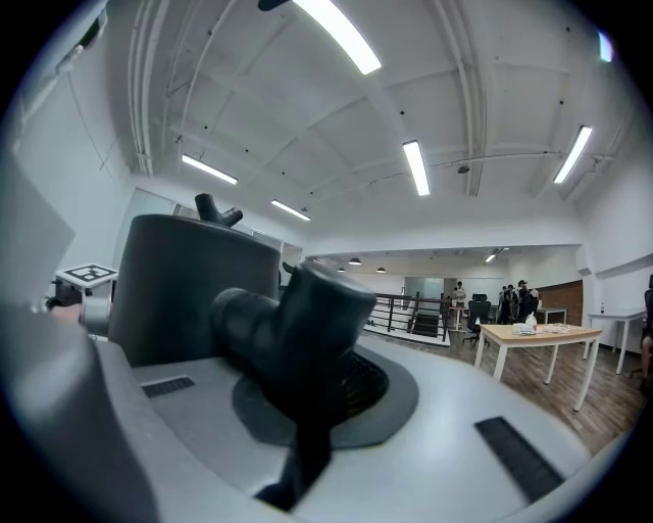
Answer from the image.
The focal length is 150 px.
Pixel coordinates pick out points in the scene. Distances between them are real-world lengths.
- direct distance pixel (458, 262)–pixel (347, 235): 4.44 m
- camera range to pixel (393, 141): 2.30 m
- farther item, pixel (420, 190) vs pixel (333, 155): Pixel (333, 155)
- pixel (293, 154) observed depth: 3.05 m
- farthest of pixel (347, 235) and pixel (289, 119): Pixel (347, 235)
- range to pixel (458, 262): 4.82 m
